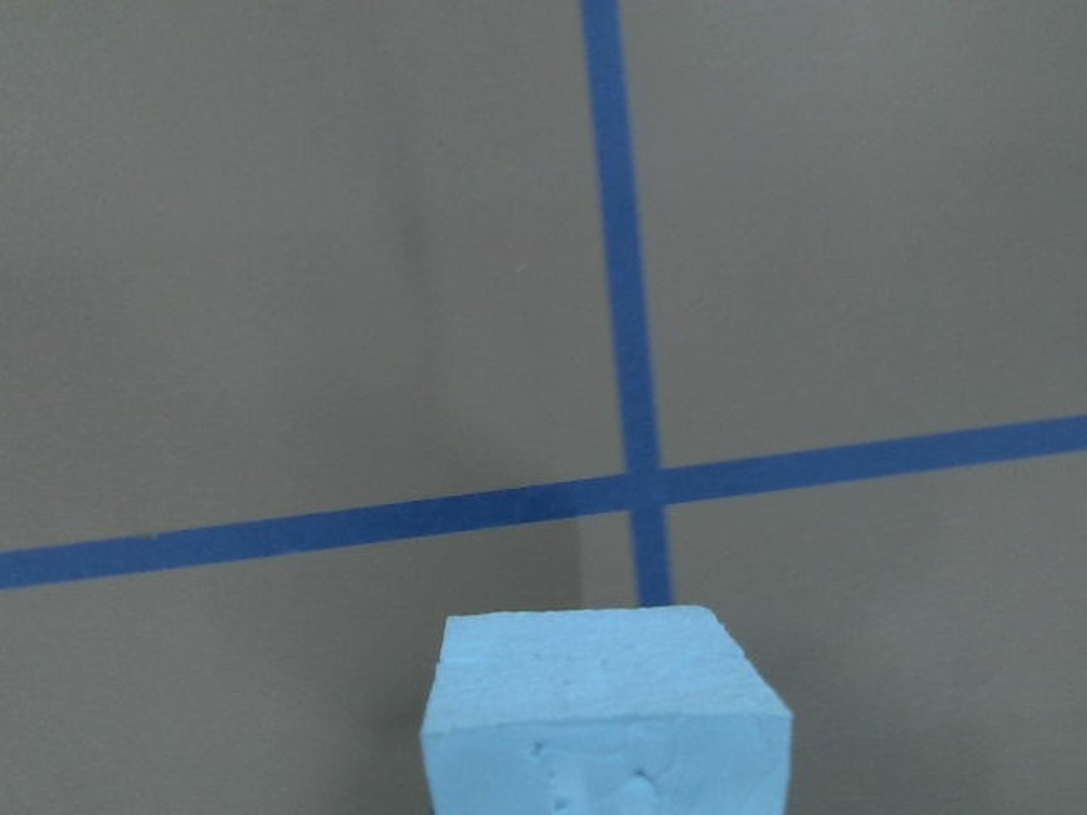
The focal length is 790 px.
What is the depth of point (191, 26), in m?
0.204
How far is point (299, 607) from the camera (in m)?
0.212
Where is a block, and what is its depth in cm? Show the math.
Position in the image: (617, 712)
Opposite edges: (427, 710), (788, 710)
Apparent size = 788 - 427 = 361 px
Real size ≈ 5.3 cm
Distance from the camera = focal length · real size / apparent size = 790 · 5.3 / 361 = 11.6 cm
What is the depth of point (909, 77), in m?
0.216
